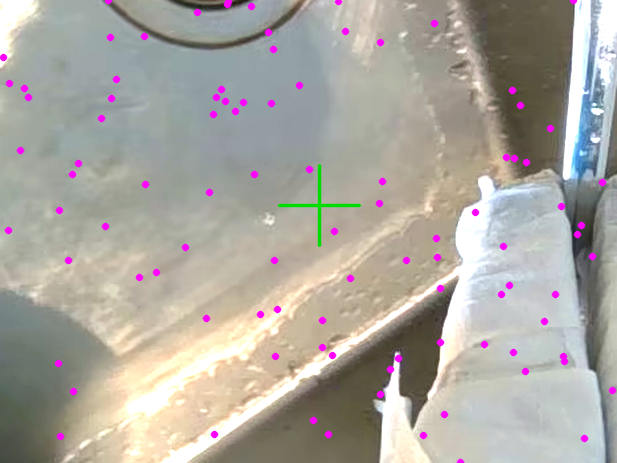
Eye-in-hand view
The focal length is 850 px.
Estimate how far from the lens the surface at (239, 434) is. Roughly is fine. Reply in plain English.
0.46 m, roughly.
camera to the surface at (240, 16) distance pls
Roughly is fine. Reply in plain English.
Around 0.41 m.
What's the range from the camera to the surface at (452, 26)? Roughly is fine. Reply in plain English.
It's 0.46 m away.
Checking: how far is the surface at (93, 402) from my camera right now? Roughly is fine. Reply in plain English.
Roughly 0.43 m.
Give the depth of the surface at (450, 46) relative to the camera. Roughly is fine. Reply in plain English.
Maybe 0.46 m.
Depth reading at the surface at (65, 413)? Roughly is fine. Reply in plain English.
Roughly 0.42 m from the viewpoint.
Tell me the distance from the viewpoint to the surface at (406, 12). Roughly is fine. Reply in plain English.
0.44 m, roughly.
